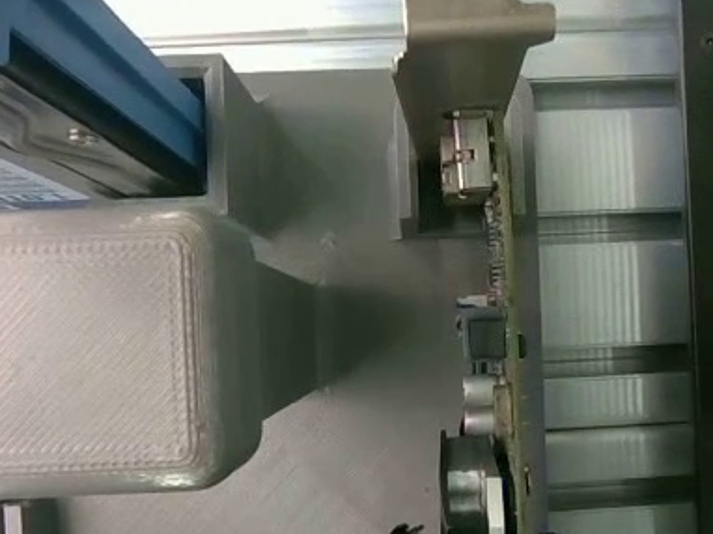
distance camera the gpu seen at (x=495, y=402)
(in inches)
It may not be in the frame, in which case answer "absent". Answer: Roughly 5.4 inches from the viewpoint.
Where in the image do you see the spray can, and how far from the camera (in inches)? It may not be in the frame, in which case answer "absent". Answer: absent
